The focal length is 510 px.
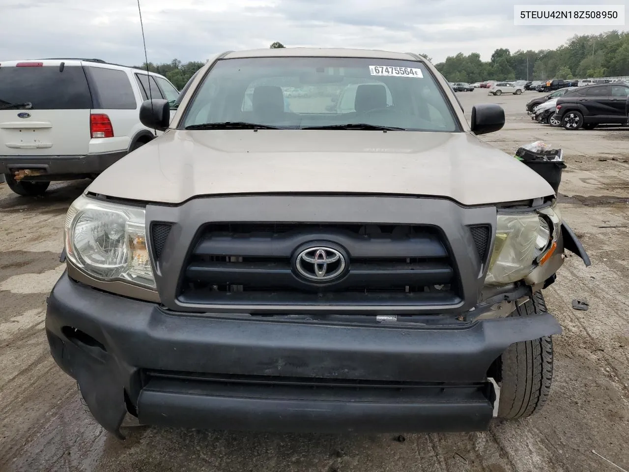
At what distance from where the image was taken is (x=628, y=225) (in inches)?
236

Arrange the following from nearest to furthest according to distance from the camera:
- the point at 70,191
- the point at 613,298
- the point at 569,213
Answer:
the point at 613,298 < the point at 569,213 < the point at 70,191

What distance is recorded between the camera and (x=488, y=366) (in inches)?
67.7

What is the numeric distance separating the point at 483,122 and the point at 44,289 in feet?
11.8

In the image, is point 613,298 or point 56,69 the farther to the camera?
point 56,69

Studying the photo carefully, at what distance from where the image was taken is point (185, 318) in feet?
5.81

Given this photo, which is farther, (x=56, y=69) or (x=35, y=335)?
(x=56, y=69)

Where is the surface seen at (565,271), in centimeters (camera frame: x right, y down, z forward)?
(221, 31, 448)

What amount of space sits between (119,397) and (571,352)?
8.55ft

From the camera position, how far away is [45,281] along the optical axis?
4332 millimetres

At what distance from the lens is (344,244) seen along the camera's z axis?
176 cm

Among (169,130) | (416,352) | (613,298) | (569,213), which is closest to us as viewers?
(416,352)

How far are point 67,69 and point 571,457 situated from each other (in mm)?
7050

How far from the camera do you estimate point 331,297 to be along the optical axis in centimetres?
183

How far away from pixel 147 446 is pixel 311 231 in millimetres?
1337

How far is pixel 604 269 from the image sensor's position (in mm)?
4504

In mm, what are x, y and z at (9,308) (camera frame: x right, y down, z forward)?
(-2286, 539, 3811)

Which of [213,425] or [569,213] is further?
[569,213]

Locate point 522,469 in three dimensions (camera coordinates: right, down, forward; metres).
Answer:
(0.88, 0.98, 2.14)

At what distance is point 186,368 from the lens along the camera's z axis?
1.73 m

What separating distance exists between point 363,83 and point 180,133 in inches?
47.3

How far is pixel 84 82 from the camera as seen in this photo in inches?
265

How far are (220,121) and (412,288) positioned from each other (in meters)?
1.72
